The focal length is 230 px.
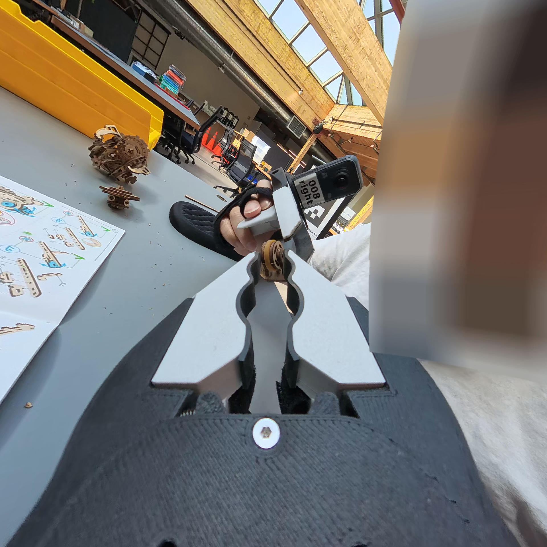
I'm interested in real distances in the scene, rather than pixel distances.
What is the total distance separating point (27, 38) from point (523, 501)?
2.572 feet

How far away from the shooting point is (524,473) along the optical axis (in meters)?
0.185

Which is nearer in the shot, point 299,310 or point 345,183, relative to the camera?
point 299,310

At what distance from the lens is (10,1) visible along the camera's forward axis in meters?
0.426

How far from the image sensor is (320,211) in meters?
0.937

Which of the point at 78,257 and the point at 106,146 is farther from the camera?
the point at 106,146

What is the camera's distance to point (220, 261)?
0.373 metres

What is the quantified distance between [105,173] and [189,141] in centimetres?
295.4

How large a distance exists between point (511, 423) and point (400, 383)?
9.73 inches

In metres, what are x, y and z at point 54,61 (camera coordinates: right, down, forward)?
(-0.342, -0.331, 0.358)

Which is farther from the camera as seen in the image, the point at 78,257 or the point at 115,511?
the point at 78,257

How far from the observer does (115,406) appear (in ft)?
0.193

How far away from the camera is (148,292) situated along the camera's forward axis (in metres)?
0.223

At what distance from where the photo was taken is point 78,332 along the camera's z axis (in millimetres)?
156

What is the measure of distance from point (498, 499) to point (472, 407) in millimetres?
67

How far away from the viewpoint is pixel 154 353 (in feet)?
0.238

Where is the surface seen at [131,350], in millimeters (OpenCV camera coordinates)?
(-45, 25, 73)
